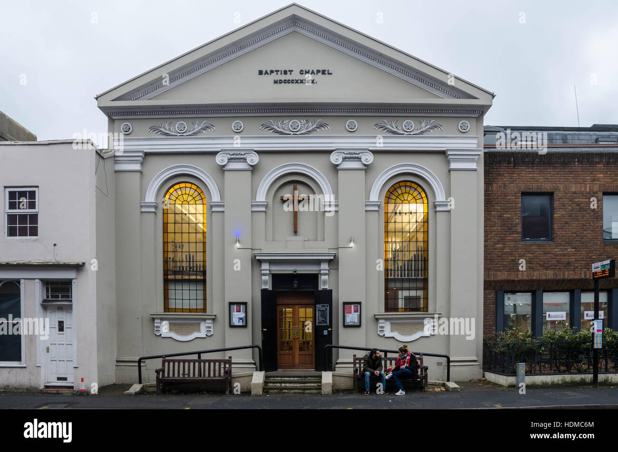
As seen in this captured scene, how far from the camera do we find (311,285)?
14.1m

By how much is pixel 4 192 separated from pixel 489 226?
1466 centimetres

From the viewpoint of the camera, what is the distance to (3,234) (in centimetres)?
1275

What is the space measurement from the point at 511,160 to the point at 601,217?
11.7 ft

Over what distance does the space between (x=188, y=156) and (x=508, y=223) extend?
10.5 meters

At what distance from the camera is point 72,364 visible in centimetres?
1259

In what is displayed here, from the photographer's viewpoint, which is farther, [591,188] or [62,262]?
[591,188]

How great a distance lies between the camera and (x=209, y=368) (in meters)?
12.6

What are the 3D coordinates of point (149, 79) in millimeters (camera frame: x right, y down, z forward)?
(-4969, -4562, 14164)

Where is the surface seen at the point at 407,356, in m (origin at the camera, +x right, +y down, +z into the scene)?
(2.70, 3.59, 12.49)

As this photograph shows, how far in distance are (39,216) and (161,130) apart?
4.28 meters

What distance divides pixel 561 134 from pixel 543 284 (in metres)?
7.20

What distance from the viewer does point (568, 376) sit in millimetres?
12781

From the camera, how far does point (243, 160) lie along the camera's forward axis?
14.1 meters

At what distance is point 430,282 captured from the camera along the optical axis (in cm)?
1430

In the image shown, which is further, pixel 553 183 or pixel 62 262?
pixel 553 183

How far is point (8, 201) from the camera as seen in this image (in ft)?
42.4

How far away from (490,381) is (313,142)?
8.95m

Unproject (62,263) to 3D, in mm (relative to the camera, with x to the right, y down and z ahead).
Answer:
(-6790, 1020, 12500)

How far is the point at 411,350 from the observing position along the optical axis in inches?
553
